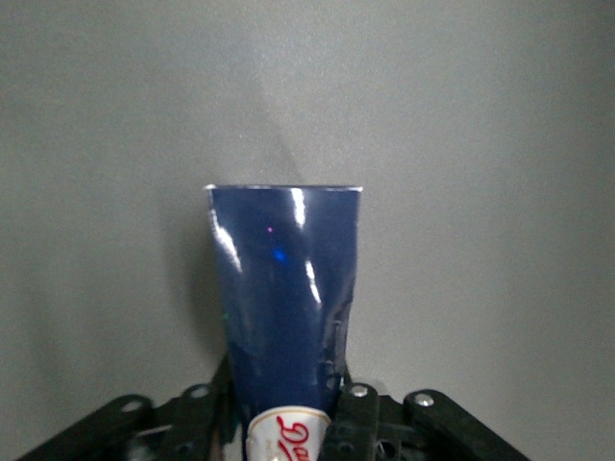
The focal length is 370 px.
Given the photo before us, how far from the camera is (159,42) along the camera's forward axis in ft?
0.565

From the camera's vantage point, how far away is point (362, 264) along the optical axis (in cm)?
19.7

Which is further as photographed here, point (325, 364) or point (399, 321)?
point (399, 321)

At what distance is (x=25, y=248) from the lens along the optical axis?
7.20 inches

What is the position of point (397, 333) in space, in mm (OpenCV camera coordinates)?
(48, 54, 204)

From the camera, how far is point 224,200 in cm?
10.7

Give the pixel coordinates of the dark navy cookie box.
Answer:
(286, 287)

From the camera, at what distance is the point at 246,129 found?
0.594 feet

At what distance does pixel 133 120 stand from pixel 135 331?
4.19 inches

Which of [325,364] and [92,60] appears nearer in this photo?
[325,364]

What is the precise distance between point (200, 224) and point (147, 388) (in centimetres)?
9.4

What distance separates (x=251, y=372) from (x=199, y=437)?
0.088 feet

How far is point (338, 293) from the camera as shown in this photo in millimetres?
114

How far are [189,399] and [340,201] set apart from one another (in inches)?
2.95

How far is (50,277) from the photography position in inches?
7.32

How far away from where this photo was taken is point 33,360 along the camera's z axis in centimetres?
19.2

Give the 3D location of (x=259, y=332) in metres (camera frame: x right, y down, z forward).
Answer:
(-0.015, 0.029, 0.110)
